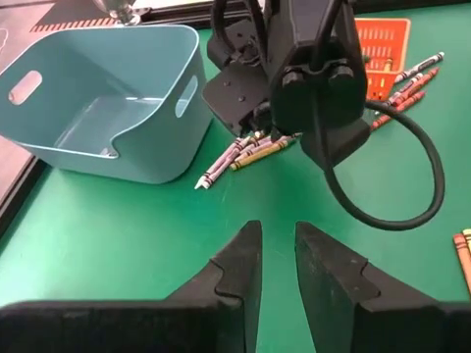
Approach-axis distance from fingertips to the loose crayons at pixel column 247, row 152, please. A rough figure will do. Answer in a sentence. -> Moving straight along its axis, the tool tip reaches the level of the loose crayons at pixel column 247, row 152 after 0.29 m.
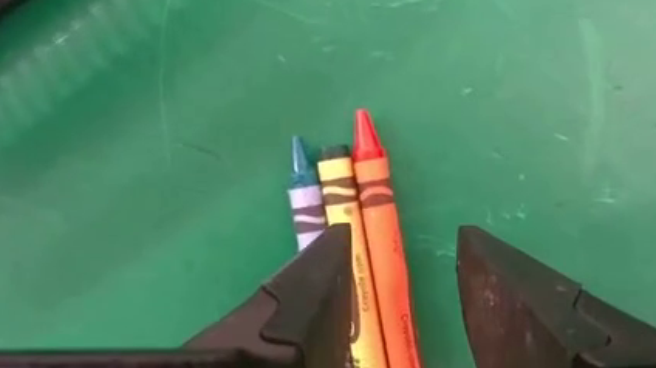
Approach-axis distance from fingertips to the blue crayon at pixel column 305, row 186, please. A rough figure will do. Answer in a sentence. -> Moving straight along its axis, the tool tip reaches the level of the blue crayon at pixel column 305, row 186 after 0.02 m.
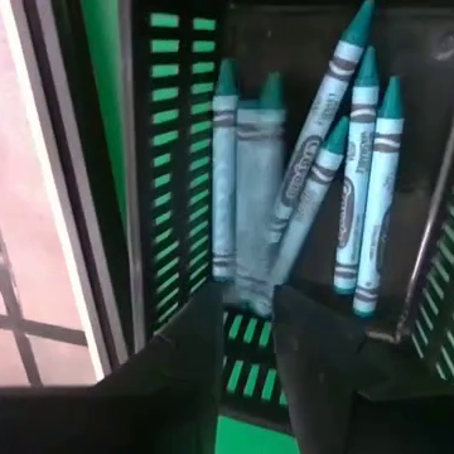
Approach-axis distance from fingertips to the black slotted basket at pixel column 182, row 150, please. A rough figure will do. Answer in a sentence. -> Moving straight along its axis, the tool tip reaches the level of the black slotted basket at pixel column 182, row 150 after 0.05 m.
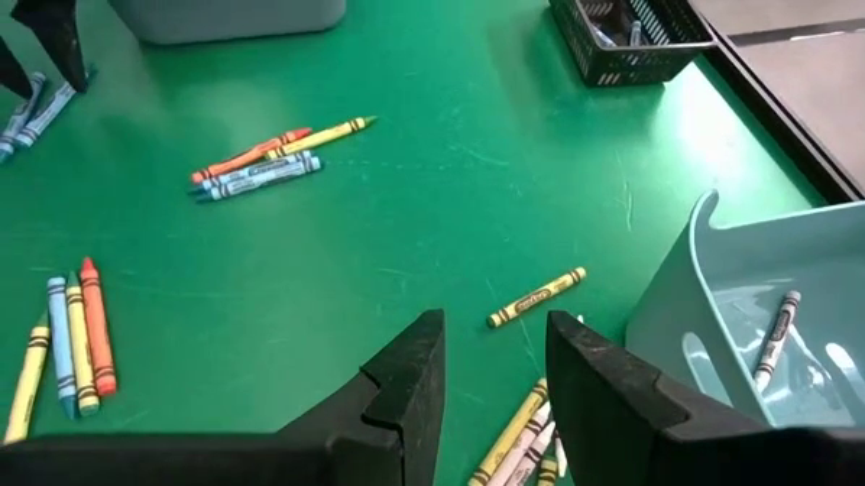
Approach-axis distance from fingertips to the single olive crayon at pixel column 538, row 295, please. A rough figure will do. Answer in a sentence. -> Moving straight along its axis, the tool tip reaches the level of the single olive crayon at pixel column 538, row 295 after 0.19 m.
